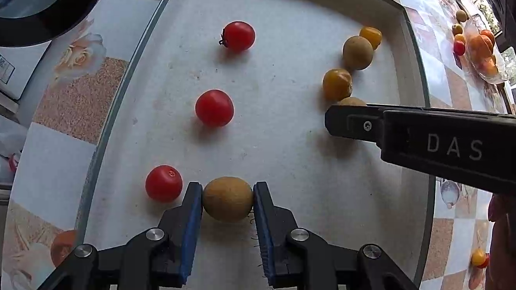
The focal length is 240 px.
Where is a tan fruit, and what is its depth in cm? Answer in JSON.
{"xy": [227, 199], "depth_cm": 10.9}
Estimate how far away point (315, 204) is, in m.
0.138
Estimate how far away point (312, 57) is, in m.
0.171
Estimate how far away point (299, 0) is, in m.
0.190
